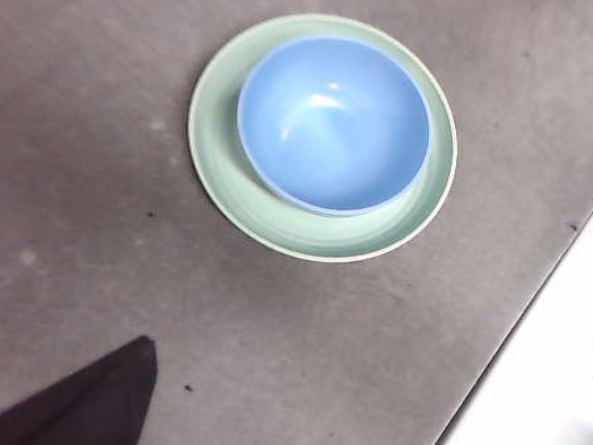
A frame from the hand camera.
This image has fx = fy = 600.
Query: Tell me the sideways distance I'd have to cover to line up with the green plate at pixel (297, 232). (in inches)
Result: 2.4 inches to the left to line up with the green plate at pixel (297, 232).
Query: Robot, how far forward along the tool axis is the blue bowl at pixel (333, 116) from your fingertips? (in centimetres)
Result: Still 35.7 centimetres.
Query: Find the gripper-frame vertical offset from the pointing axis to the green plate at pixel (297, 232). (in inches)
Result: In the end effector's frame, the vertical correction needed to align with the green plate at pixel (297, 232) is 3.9 inches down.
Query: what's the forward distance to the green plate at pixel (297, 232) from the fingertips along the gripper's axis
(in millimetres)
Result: Looks like 293 millimetres.
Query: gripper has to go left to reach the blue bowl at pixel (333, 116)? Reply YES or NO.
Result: YES
